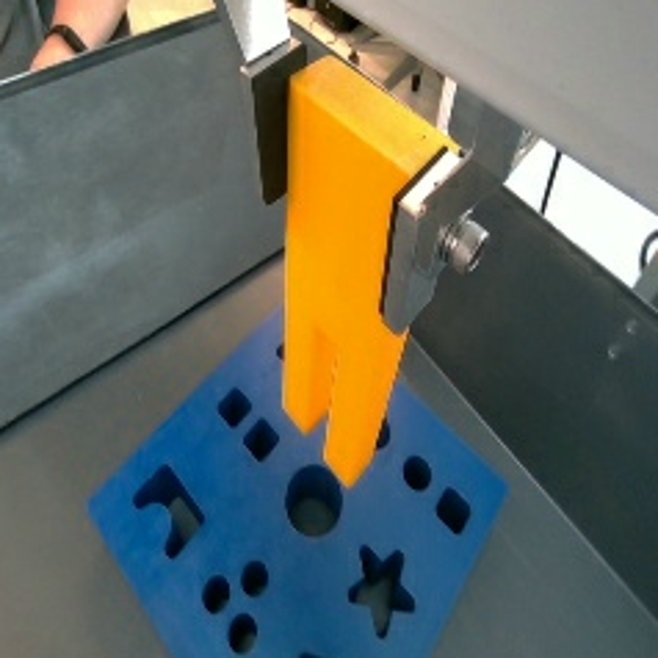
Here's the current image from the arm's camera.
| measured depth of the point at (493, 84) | 7.1 centimeters. |
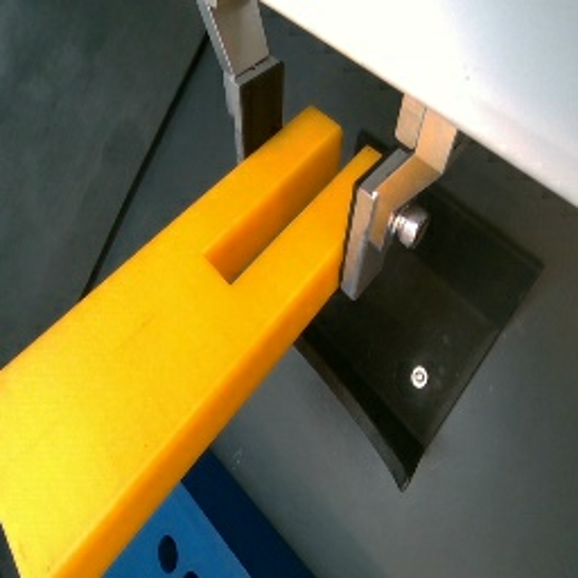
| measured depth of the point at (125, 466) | 9.5 centimeters. |
